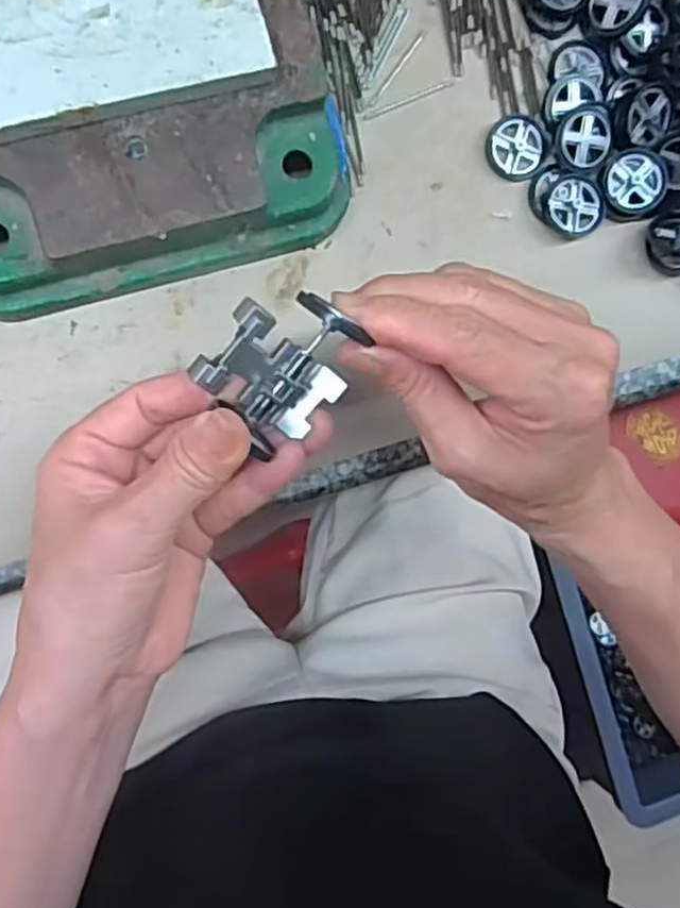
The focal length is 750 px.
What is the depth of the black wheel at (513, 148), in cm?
33.3
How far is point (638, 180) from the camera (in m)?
0.331
